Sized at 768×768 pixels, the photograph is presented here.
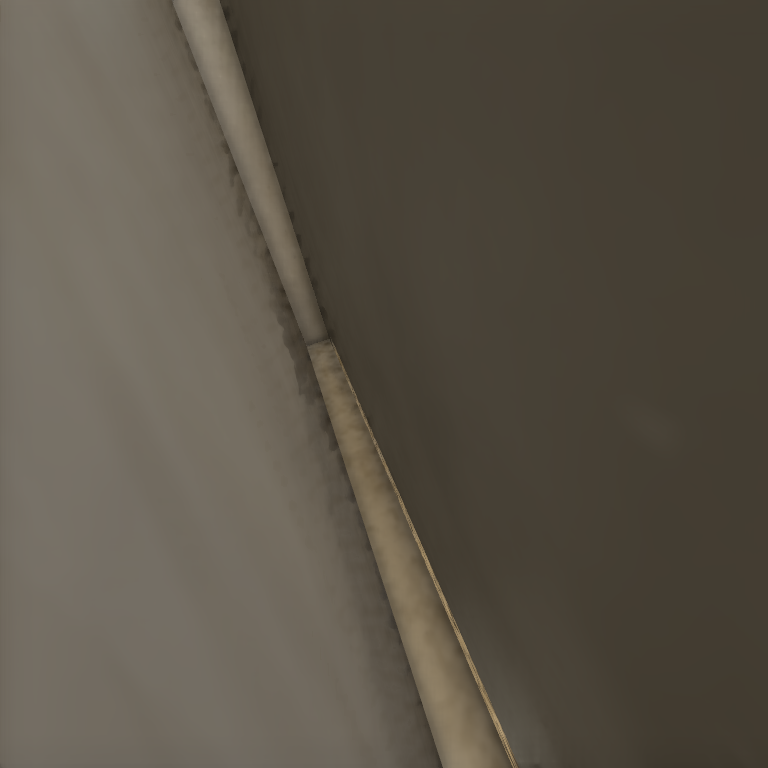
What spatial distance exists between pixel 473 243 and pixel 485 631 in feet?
1.24

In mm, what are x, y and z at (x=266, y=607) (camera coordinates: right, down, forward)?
(-34, 64, 95)

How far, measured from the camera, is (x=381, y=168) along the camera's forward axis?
16.8 cm

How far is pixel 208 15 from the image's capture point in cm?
76.4

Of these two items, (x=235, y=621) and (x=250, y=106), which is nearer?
(x=235, y=621)

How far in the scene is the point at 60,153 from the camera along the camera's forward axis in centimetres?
7.5

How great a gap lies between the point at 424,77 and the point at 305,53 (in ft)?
0.62

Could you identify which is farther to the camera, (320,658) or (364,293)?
(364,293)

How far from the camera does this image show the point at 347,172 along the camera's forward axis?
231 mm

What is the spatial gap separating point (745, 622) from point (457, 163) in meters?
0.13

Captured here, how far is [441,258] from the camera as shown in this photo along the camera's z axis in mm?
139

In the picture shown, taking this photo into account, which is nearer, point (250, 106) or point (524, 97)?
point (524, 97)

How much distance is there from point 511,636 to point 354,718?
0.15 meters

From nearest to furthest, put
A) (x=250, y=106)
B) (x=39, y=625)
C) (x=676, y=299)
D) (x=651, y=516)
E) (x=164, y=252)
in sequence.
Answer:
1. (x=39, y=625)
2. (x=676, y=299)
3. (x=651, y=516)
4. (x=164, y=252)
5. (x=250, y=106)

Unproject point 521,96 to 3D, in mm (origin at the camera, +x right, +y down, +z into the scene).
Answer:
(31, -64, 74)

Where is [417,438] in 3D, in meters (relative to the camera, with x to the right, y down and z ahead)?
(0.033, 0.053, 0.323)

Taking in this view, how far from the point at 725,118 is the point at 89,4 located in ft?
0.73

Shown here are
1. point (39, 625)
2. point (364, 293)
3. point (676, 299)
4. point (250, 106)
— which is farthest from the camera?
point (250, 106)

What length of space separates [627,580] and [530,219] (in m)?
0.10

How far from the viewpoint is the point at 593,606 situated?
0.12m

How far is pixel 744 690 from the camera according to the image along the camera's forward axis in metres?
0.07

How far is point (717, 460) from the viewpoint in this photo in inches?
2.39

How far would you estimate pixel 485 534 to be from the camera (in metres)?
0.22
